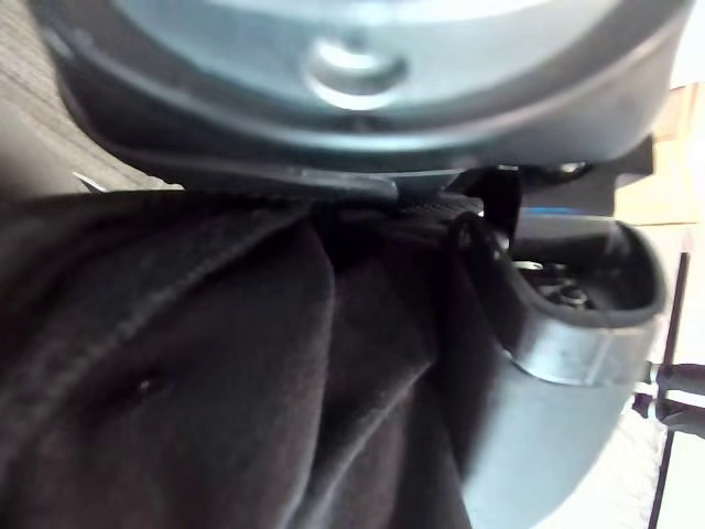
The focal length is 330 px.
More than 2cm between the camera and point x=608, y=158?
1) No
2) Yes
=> 2) Yes
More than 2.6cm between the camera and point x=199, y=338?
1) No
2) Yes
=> 2) Yes
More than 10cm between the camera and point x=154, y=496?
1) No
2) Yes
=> 1) No
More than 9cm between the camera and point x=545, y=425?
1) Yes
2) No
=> 2) No
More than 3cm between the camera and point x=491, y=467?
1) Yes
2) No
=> 1) Yes
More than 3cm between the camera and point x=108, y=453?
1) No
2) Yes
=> 2) Yes
